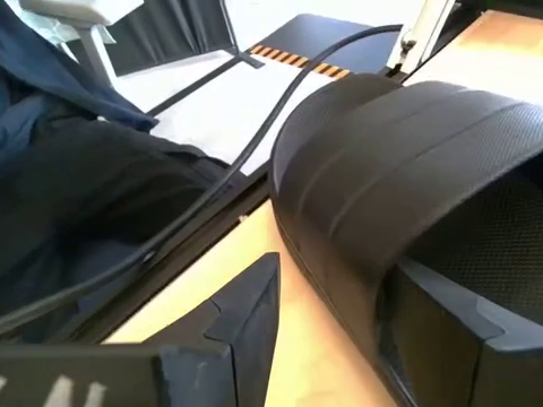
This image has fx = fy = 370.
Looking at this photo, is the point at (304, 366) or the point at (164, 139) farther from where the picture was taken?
the point at (164, 139)
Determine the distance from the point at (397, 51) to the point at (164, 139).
roughly 45.5cm
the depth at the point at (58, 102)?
roughly 61.7cm
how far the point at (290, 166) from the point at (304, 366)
roughly 7.3cm
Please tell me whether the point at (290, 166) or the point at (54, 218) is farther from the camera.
the point at (54, 218)
